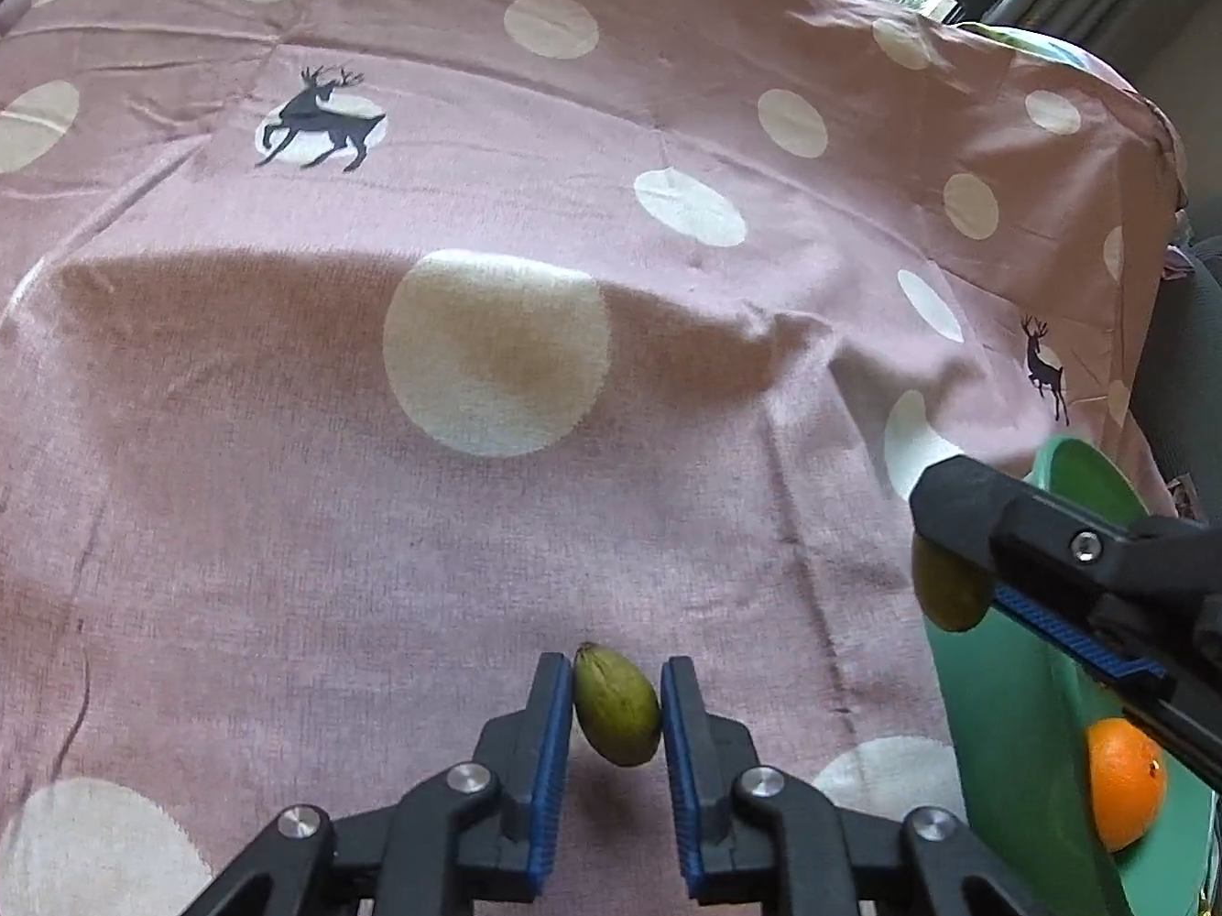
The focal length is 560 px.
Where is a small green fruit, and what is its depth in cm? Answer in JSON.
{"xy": [617, 705], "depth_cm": 11.1}
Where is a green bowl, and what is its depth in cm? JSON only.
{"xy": [1016, 758], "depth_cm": 11.3}
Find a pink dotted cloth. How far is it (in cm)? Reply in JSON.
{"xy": [256, 529], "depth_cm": 11.8}
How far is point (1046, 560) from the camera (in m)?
0.07
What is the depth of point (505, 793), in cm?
7.6
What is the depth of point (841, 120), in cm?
35.2
